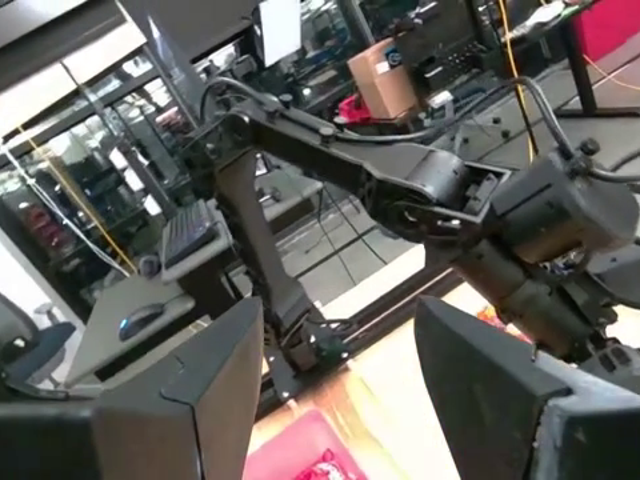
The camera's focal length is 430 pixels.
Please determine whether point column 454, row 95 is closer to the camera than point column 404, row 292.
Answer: No.
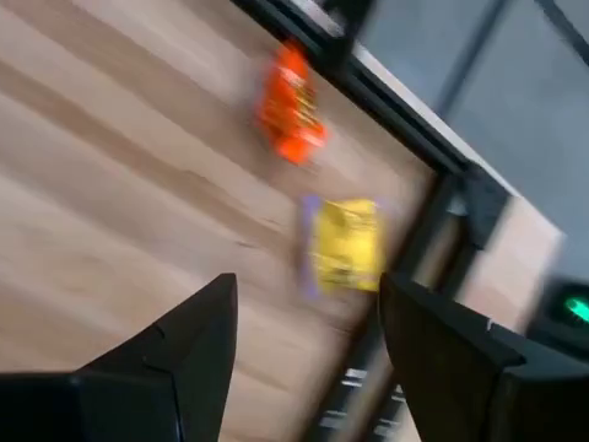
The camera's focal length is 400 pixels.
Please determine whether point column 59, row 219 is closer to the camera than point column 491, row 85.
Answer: Yes.
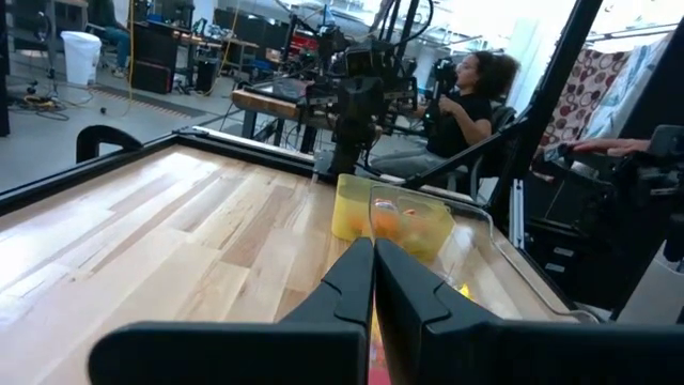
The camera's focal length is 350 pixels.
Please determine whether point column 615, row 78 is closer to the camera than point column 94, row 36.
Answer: Yes.
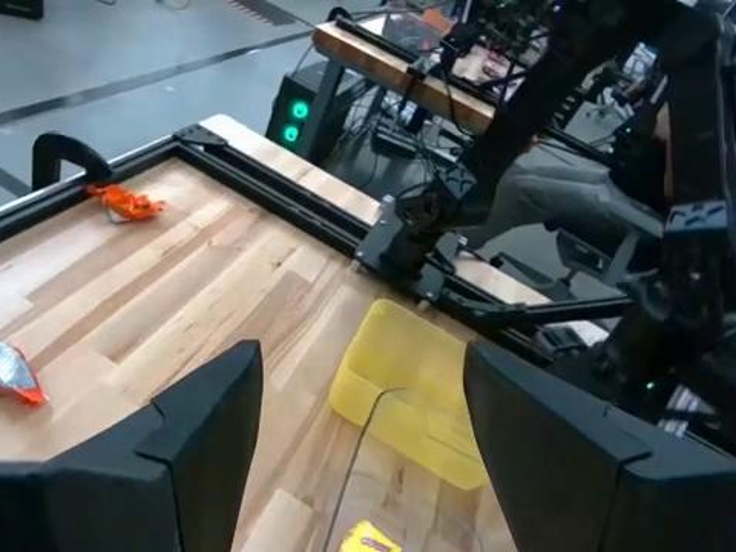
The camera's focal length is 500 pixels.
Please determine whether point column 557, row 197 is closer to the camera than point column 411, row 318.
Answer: No.
